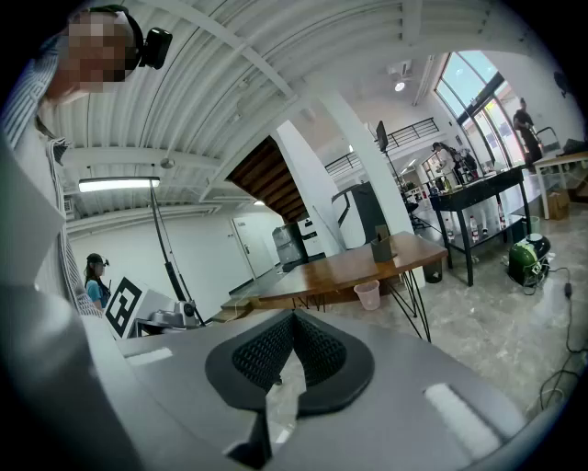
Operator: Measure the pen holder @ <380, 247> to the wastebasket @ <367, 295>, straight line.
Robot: roughly 88.9 cm
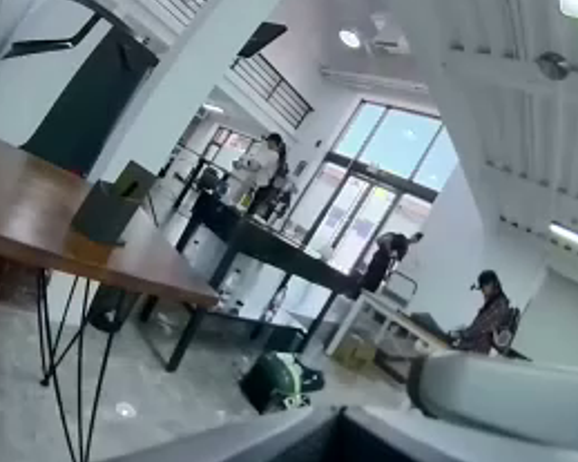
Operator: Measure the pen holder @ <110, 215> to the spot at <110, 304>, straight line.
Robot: roughly 119.7 cm
